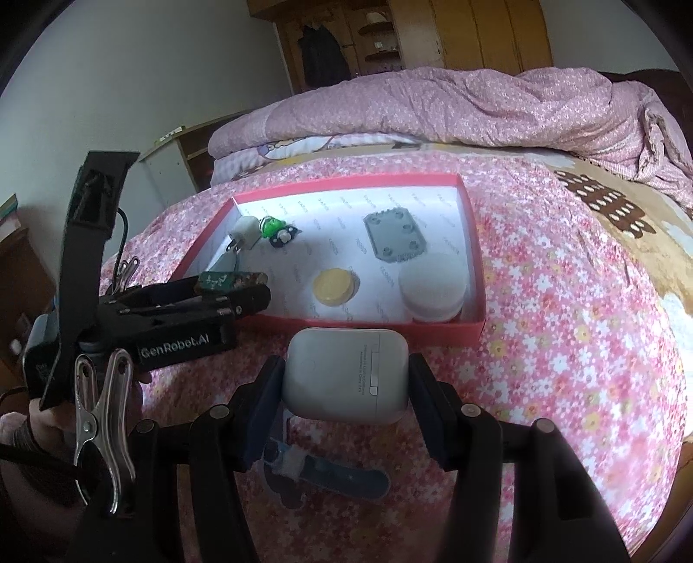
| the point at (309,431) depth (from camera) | 0.15 metres |
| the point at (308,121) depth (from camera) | 0.65 metres |
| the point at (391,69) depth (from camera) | 2.14 metres |
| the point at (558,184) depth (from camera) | 0.29 metres |
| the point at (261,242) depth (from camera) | 0.28 metres |
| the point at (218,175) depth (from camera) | 0.84 metres |
